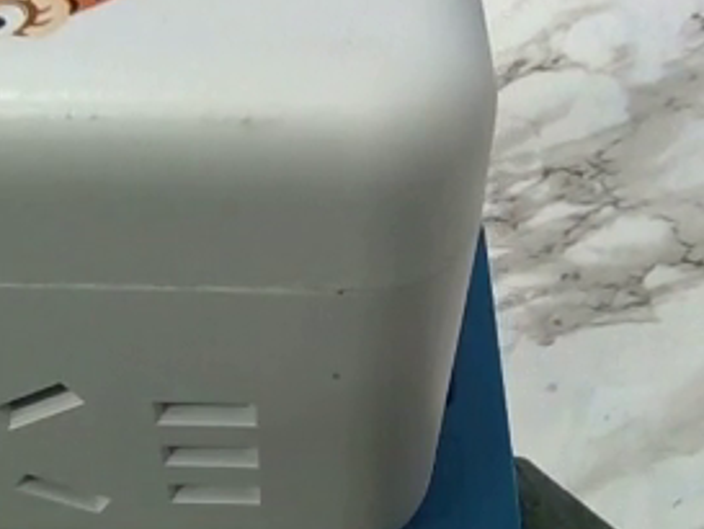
[INFO] how much farther the spot at pixel (669, 507) is than the spot at pixel (189, 233): 278 millimeters.
[INFO] the spot at pixel (560, 218) observed depth: 445 millimeters.
[INFO] the spot at pixel (537, 442) camera depth: 390 millimeters.
